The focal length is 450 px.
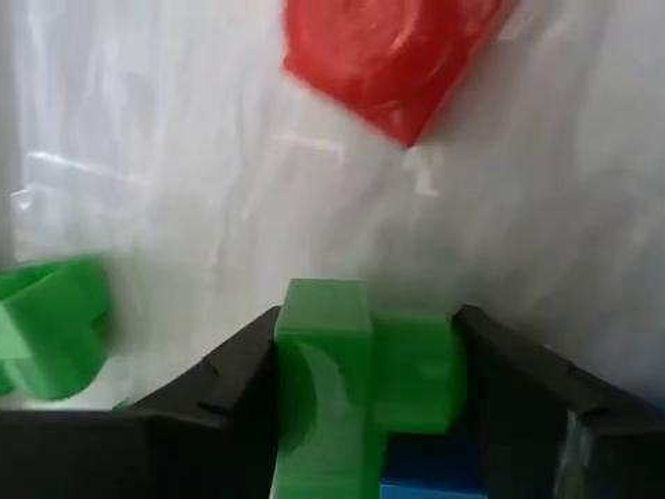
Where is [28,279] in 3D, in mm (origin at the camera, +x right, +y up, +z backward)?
(-106, -10, -151)

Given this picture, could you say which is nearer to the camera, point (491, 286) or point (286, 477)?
point (286, 477)

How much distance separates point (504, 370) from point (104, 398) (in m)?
0.16

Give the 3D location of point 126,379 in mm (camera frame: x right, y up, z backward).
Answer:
(-81, -51, -172)

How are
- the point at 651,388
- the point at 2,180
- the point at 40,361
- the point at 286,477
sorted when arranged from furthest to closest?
the point at 2,180 → the point at 40,361 → the point at 651,388 → the point at 286,477

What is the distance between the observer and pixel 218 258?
0.468 ft

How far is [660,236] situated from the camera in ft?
0.34

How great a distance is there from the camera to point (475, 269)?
117 mm

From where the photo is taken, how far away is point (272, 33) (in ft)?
0.39

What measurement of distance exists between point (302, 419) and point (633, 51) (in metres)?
0.10

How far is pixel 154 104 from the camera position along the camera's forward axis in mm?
136

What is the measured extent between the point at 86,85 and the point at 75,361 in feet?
0.29

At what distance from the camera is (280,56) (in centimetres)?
11.9

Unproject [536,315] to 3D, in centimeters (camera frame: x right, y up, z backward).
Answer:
(5.2, -1.7, -11.6)

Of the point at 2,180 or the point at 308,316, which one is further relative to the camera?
the point at 2,180

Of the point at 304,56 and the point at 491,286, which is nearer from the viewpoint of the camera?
the point at 304,56

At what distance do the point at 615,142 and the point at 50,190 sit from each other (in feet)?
0.58

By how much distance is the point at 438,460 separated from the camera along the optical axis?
10.1cm

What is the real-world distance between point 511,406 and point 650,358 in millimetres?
59

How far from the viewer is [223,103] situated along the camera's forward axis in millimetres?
128

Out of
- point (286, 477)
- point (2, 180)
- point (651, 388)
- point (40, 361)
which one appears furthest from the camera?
point (2, 180)

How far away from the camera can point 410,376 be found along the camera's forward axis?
0.08 m

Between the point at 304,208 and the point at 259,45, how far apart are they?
0.05 m
